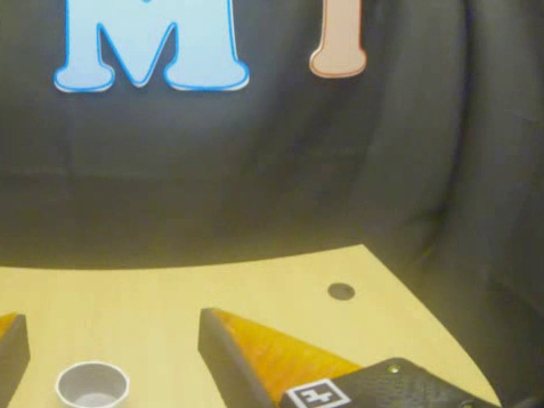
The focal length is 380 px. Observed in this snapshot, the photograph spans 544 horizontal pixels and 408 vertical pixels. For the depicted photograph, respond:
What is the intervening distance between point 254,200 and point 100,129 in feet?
1.09

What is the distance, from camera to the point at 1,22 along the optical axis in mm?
447

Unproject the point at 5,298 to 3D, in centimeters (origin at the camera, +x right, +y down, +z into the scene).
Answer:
(-40.2, 18.5, 47.0)

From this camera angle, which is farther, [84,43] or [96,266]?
[96,266]

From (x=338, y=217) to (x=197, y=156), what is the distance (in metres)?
0.35

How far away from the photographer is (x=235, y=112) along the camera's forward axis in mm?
653

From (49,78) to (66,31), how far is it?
100mm

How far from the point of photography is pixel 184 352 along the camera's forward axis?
0.47m

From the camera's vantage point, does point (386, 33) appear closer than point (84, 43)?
No

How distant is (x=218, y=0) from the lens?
1.800ft

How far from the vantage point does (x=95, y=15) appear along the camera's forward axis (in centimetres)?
49.4

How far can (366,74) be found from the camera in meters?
0.71

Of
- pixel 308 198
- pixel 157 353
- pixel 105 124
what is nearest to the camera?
pixel 157 353

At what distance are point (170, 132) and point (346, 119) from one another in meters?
0.35

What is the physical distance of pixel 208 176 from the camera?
2.281 feet

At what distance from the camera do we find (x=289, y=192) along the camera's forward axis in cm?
76.6

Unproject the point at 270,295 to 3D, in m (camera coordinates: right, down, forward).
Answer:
(0.008, 0.165, 0.603)

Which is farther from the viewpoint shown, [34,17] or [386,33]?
[386,33]

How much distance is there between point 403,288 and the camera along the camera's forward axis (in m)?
0.63

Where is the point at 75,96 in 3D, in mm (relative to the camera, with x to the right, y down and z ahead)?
(-323, -213, 552)

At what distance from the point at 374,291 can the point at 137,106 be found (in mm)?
548

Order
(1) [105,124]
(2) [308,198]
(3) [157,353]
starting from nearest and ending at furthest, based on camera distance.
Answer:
(3) [157,353] → (1) [105,124] → (2) [308,198]

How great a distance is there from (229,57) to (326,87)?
0.20 metres
